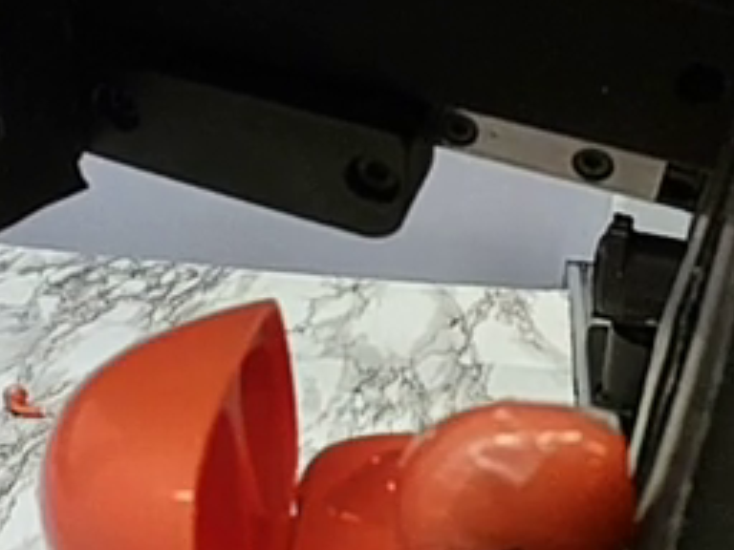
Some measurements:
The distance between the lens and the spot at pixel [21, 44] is 4.7 inches.
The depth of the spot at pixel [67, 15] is 5.1 inches.
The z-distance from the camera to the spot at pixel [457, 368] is 26.3 inches.
